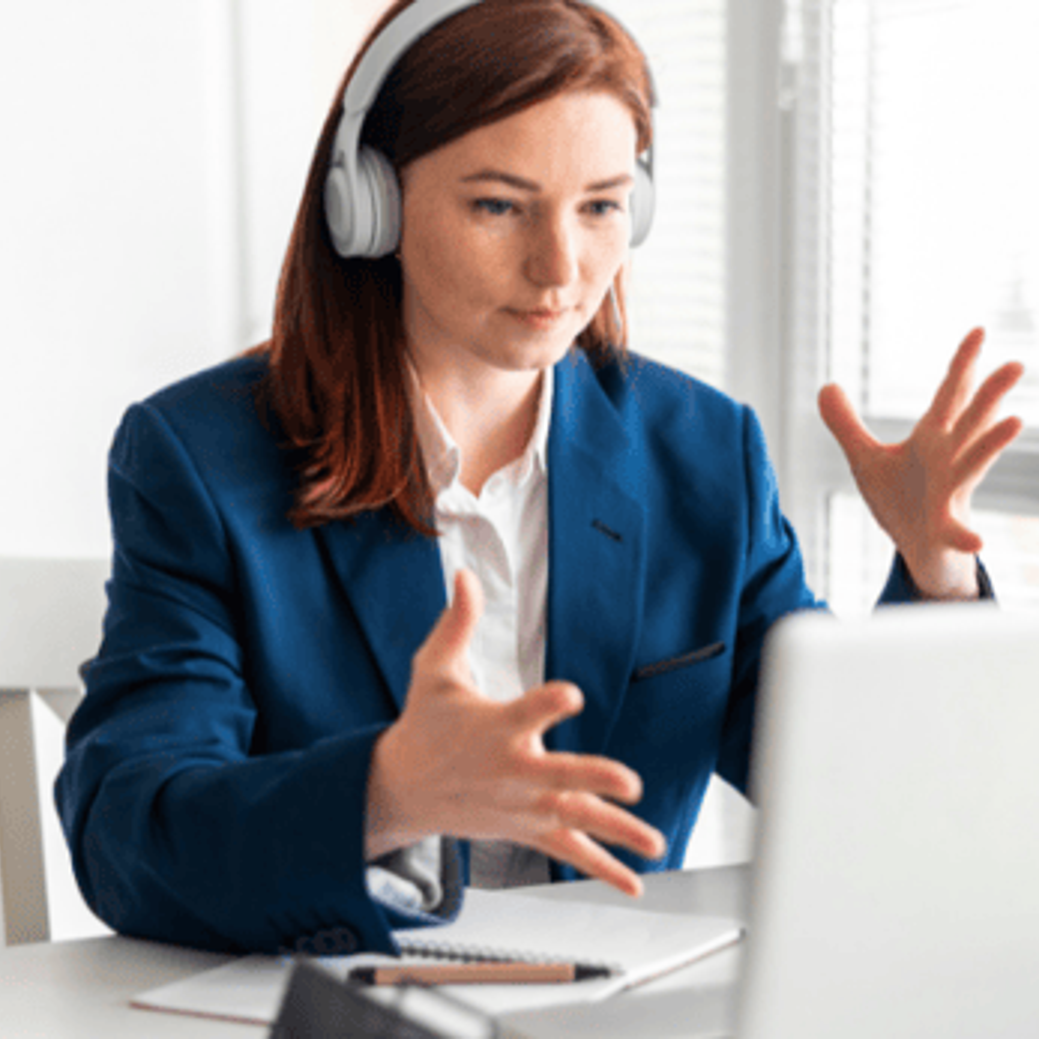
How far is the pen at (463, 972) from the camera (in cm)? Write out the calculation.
Edge pixels: (347, 976), (610, 972)
Physical size across the line of sight ≈ 14.8 cm
Size in the image = √((610 - 347)² + (976 - 972)²) = 263 px
Focal length ≈ 1590 px
Depth = focal length × physical size / size in the image = 1590 × 14.8 / 263 = 89.5 cm
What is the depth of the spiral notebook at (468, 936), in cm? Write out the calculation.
Edge pixels: (195, 974), (726, 947)
Physical size across the line of sight ≈ 31.6 cm
Size in the image = √((726 - 195)² + (974 - 947)²) = 532 px
Depth = focal length × physical size / size in the image = 1590 × 31.6 / 532 = 94.4 cm
